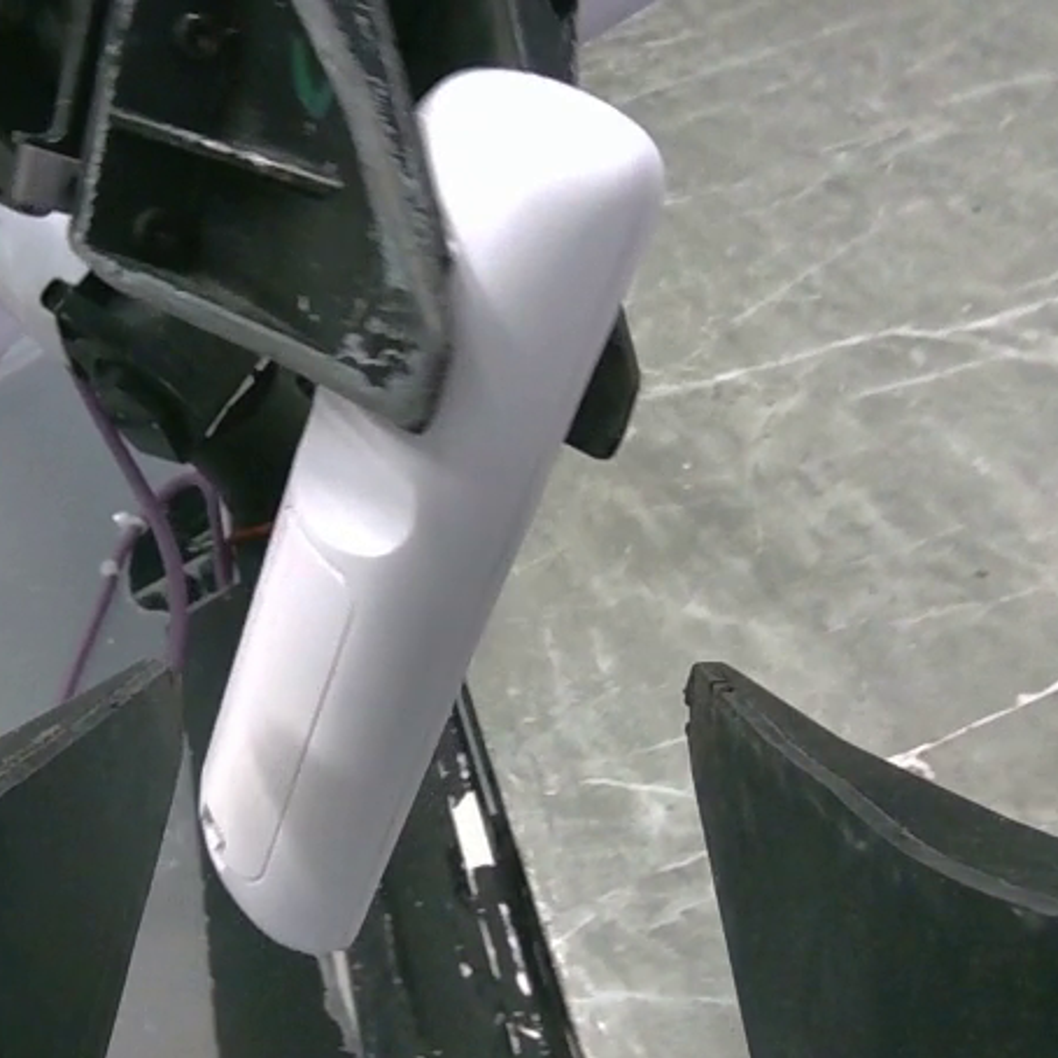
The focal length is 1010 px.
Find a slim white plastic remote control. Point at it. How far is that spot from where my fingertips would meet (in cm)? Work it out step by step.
Where the fingertips would meet: at (428, 682), depth: about 14.9 cm
Slim white plastic remote control: at (397, 534), depth: about 13.7 cm
Ahead = object depth - fingertip depth = 13.7 - 14.9 = -1.2 cm
Right of the fingertips: about -0.4 cm
Down from the fingertips: about -2.1 cm
Distance = sqrt(ahead^2 + right^2 + down^2) = sqrt((-1.2)^2 + (-0.4)^2 + (-2.1)^2) = 2.5 cm
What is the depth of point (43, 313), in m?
0.394
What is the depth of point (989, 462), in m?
0.362
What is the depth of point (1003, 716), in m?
0.312
